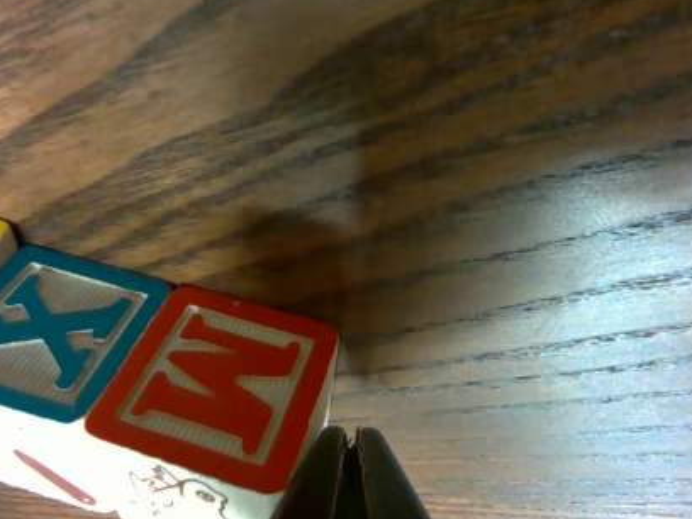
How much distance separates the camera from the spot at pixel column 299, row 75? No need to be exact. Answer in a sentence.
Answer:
The estimated depth of the spot at pixel column 299, row 75 from the camera is 6cm.
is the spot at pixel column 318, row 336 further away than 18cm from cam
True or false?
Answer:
False
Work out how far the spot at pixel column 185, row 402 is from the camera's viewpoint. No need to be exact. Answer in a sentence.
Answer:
The spot at pixel column 185, row 402 is at a depth of 8cm.
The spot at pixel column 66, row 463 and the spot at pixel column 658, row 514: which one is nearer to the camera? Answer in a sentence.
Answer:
Between the spot at pixel column 658, row 514 and the spot at pixel column 66, row 463, the nearer to the camera turns out to be the spot at pixel column 66, row 463.
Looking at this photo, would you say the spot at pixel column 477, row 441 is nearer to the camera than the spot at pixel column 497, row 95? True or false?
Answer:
False
